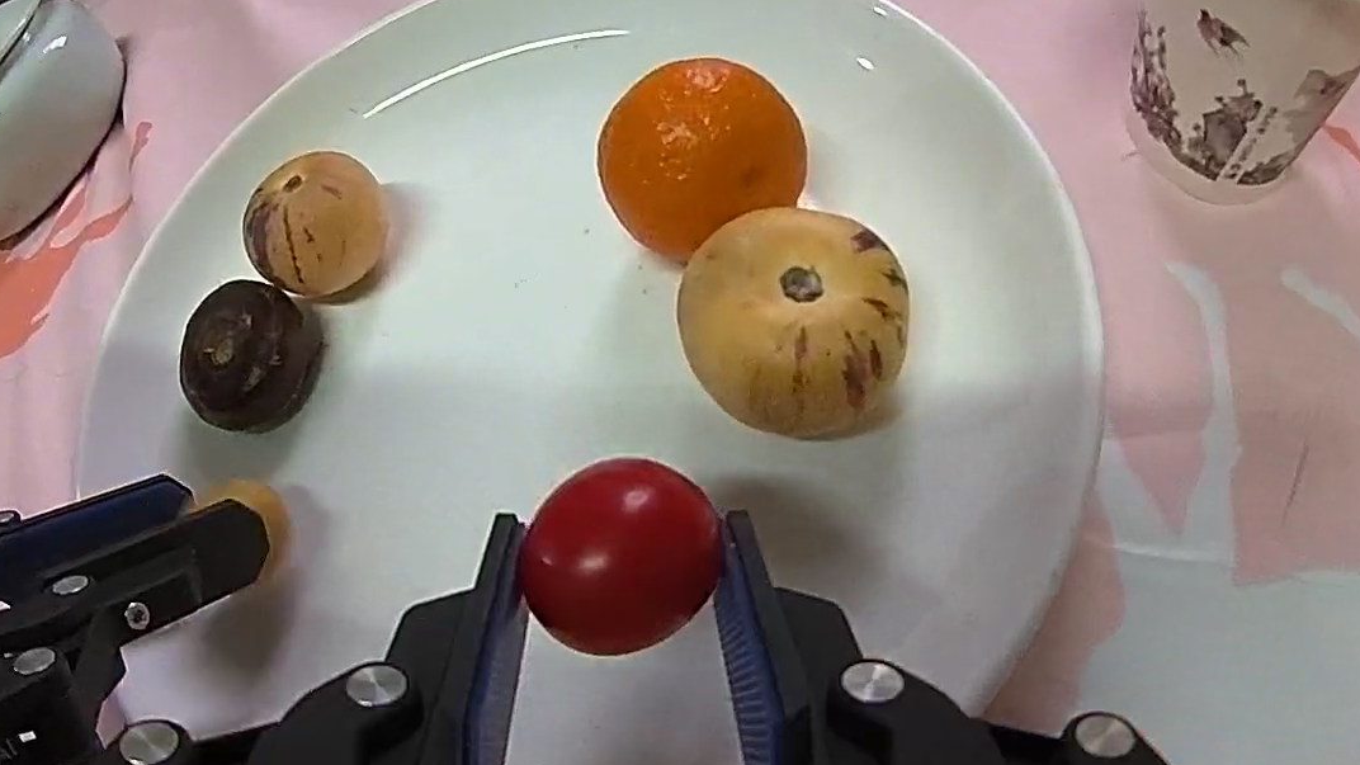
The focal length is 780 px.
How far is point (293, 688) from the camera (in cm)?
16.0
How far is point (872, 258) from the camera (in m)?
0.144
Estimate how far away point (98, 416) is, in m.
0.188
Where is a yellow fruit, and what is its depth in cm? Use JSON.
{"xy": [794, 305], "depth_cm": 14.1}
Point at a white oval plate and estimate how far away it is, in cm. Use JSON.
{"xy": [511, 344], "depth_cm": 19.4}
